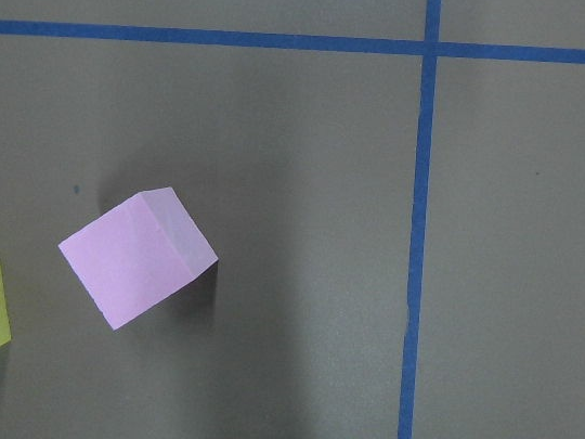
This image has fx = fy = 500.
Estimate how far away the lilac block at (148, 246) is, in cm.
31.9
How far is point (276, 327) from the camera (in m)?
0.366
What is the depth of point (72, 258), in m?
0.304
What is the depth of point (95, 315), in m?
0.367
